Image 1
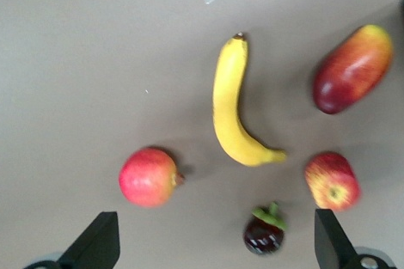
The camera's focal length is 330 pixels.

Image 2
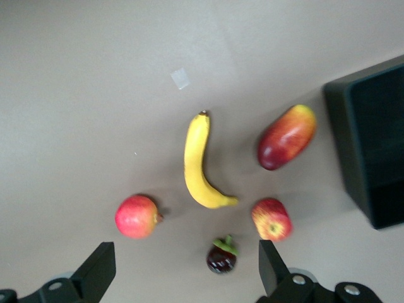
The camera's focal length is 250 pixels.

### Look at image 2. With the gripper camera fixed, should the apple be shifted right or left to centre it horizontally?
Left.

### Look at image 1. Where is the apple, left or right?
Right.

